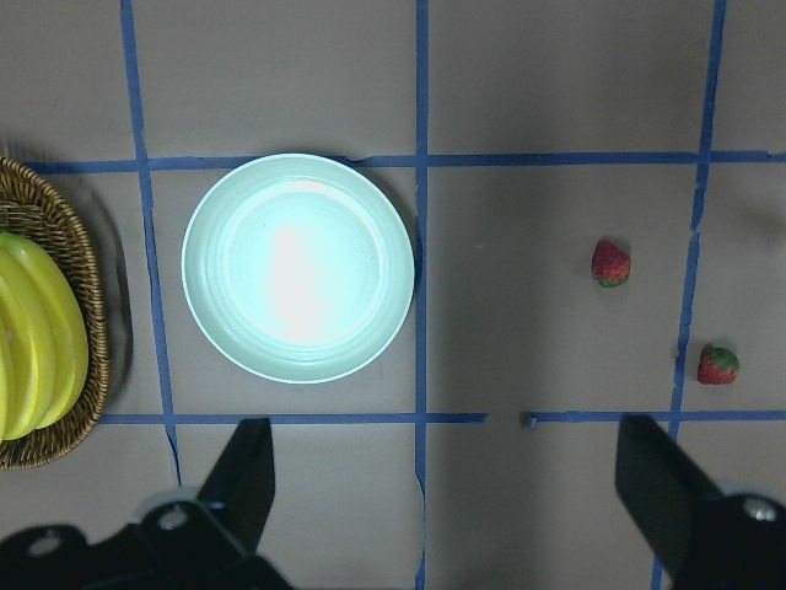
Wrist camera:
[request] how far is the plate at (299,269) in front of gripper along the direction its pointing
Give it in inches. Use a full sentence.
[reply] To be level with the plate at (299,269), the gripper must still advance 13.5 inches.
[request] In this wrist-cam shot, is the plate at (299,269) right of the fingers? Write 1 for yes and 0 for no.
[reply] 0
